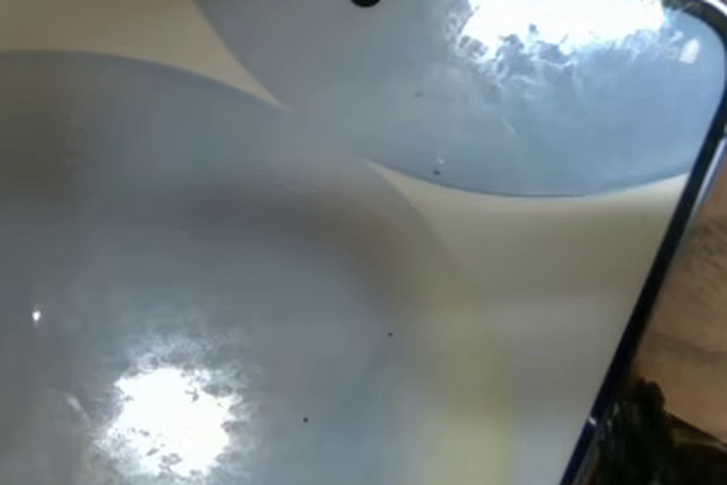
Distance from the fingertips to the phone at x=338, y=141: 0.042 m.
